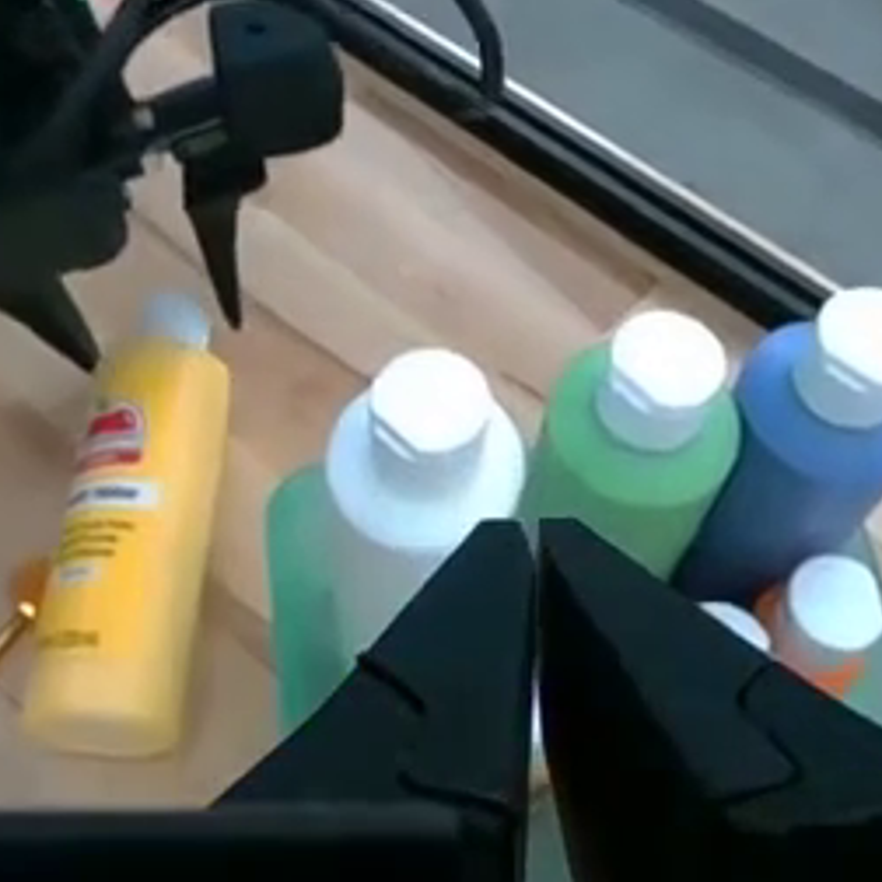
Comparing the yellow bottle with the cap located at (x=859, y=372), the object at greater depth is the yellow bottle.
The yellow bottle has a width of 4.6 cm.
